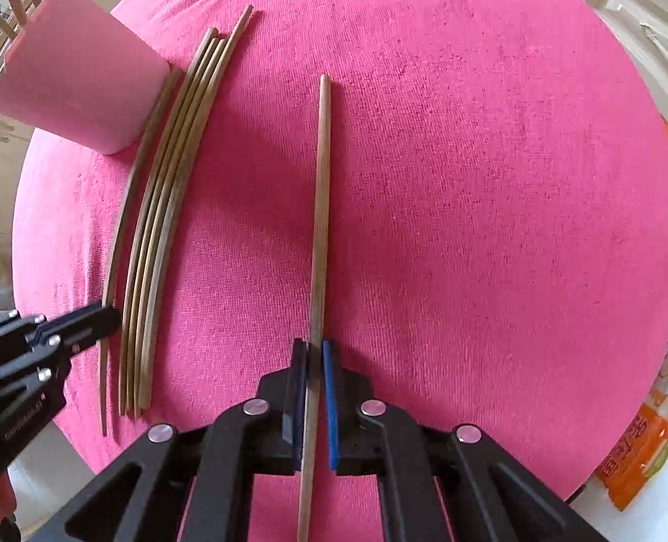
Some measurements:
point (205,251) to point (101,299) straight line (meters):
0.08
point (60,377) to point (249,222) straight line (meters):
0.11
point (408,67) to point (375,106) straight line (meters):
0.03
